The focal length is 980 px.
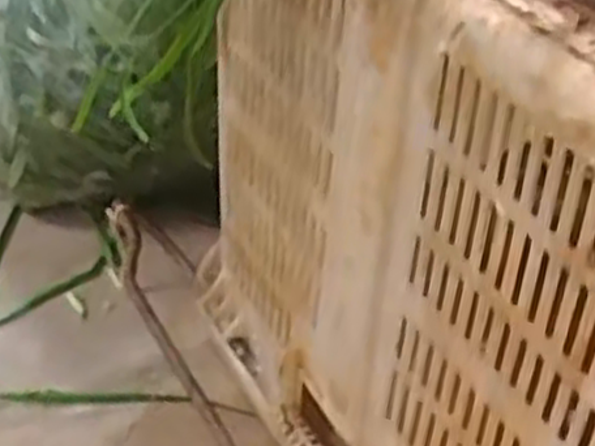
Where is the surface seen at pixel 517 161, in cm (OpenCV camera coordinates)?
(8.5, -2.4, 37.9)

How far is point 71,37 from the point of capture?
0.694 metres

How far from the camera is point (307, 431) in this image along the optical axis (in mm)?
637

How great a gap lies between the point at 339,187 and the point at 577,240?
0.552 feet

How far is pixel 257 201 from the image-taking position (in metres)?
0.619

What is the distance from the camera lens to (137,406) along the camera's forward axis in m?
0.687

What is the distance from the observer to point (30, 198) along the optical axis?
0.812 m

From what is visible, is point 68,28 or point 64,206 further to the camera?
point 64,206

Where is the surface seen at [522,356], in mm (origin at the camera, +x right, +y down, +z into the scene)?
(96, 57, 417)

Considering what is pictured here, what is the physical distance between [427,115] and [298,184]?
14.3 cm

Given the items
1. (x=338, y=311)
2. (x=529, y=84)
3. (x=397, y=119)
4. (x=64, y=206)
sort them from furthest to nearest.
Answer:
(x=64, y=206) > (x=338, y=311) > (x=397, y=119) > (x=529, y=84)

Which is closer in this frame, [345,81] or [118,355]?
[345,81]

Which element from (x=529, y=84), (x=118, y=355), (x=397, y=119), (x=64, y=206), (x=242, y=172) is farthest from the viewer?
(x=64, y=206)

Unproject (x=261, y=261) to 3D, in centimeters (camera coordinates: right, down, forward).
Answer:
(-2.3, 2.5, 63.5)

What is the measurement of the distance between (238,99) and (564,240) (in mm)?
280

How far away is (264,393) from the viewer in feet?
2.205

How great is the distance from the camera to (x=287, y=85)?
0.535 meters

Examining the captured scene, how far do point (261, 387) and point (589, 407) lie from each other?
1.069ft

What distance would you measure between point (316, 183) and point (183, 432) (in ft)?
0.753

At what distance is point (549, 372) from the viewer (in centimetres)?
40.3

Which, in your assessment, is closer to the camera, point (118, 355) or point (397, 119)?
point (397, 119)

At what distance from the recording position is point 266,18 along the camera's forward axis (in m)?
0.534

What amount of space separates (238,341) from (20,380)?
0.156 metres
